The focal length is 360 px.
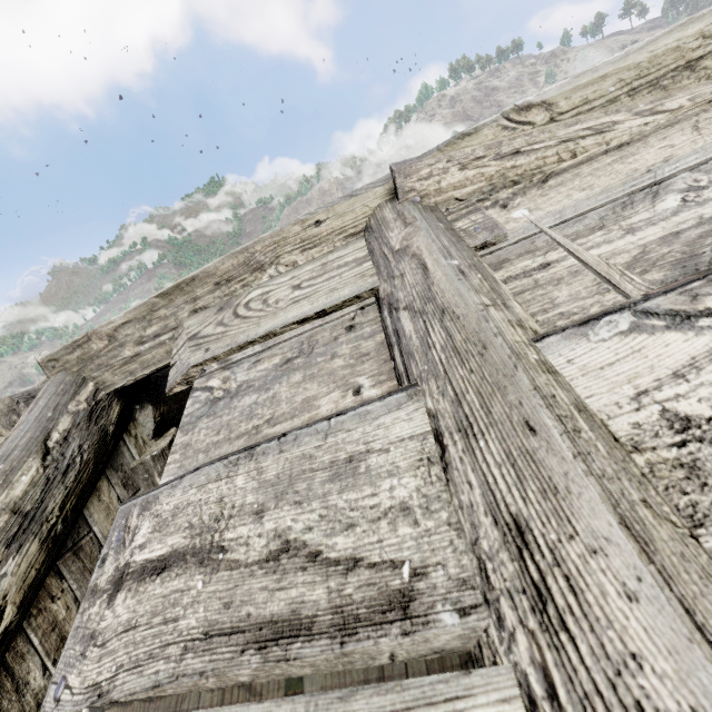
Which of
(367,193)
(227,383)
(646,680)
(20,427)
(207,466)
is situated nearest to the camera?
(646,680)

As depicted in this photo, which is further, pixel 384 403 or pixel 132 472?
pixel 132 472

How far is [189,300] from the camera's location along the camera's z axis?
2145 millimetres

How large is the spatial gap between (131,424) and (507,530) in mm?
2770

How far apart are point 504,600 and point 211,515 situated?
80 cm

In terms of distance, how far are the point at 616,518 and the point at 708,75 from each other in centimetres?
207

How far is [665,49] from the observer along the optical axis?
1528mm

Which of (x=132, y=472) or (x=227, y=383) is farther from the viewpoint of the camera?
(x=132, y=472)

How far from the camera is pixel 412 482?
0.82m

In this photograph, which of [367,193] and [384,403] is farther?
[367,193]

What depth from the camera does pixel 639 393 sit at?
2.38ft

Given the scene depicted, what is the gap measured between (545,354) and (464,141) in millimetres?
1318

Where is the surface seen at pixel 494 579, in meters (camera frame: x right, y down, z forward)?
(0.24, 0.38, 0.61)

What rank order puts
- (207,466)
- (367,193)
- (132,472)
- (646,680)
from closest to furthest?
(646,680) < (207,466) < (367,193) < (132,472)

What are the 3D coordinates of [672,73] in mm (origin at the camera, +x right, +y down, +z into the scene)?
(1372, -1222, 1543)

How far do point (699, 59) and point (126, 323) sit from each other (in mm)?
3184

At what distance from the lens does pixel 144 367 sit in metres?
2.31

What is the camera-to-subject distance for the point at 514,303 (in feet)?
3.50

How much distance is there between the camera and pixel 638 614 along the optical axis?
0.48m

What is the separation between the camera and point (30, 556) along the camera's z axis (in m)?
1.72

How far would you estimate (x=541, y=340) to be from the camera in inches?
35.7

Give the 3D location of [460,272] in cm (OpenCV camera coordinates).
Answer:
(35, -28, 118)

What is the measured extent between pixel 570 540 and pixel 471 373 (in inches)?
15.7
